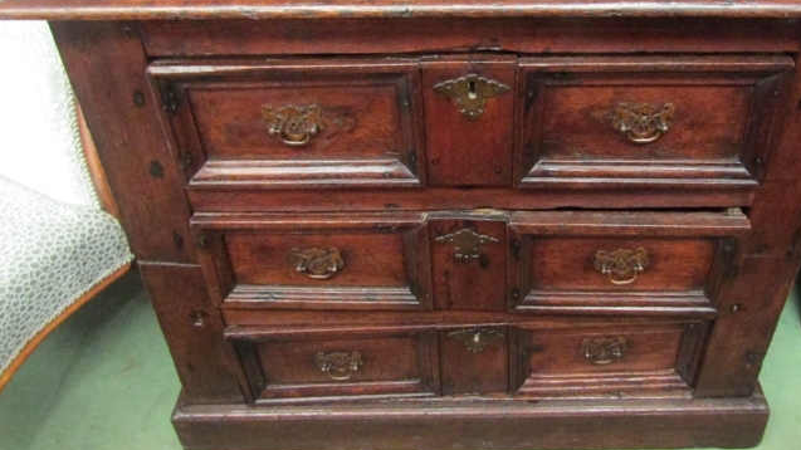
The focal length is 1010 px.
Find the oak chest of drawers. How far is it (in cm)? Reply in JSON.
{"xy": [475, 136], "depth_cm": 104.8}
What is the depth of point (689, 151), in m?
1.077
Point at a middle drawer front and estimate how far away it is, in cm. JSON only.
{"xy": [470, 259], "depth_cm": 115.4}
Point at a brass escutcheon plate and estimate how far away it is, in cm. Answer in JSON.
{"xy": [470, 93], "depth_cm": 101.6}
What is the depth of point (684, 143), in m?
1.071
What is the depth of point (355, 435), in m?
1.351
